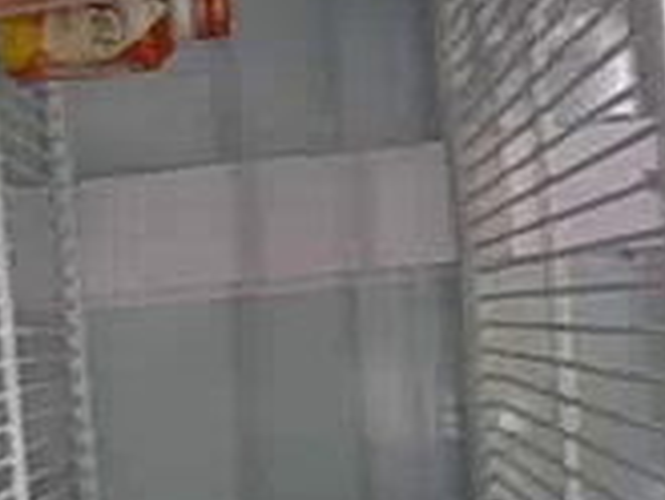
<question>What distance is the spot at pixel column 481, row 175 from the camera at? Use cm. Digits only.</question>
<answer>60.2</answer>
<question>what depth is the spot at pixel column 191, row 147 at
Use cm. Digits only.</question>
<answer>64.1</answer>
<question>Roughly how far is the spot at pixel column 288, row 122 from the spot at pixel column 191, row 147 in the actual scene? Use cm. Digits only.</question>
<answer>7.1</answer>
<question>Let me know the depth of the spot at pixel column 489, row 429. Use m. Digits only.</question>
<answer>0.619</answer>
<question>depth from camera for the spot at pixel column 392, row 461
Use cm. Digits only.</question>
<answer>64.0</answer>
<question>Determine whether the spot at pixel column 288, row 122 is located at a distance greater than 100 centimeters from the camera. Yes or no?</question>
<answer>No</answer>
